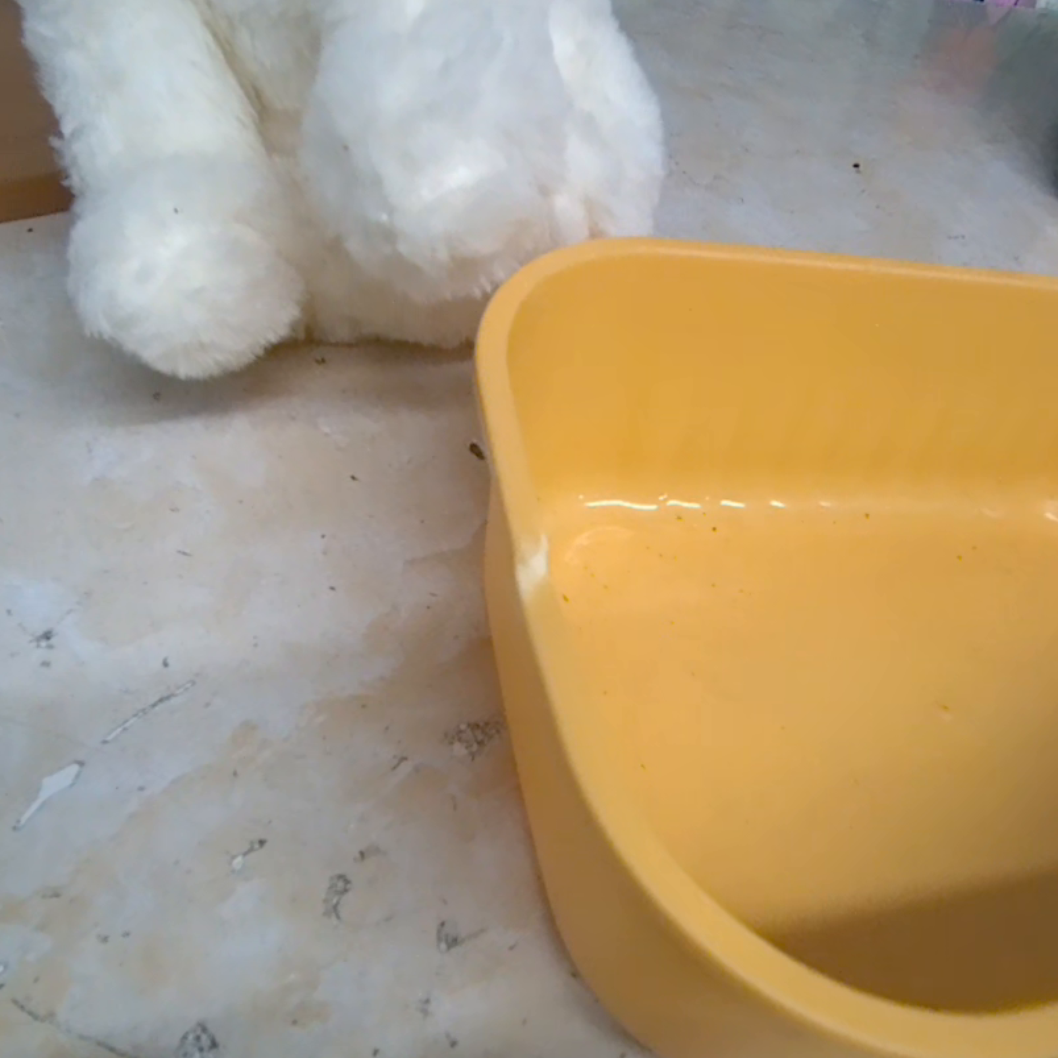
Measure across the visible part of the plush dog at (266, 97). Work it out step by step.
Actual size ≈ 12.2 cm
Opposite edges: (60, 124), (630, 50)
Size in pixels = √((630 - 60)² + (124 - 50)²) = 575 px
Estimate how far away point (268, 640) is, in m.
0.192
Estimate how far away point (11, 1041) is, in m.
0.140
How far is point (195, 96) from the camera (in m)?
0.181
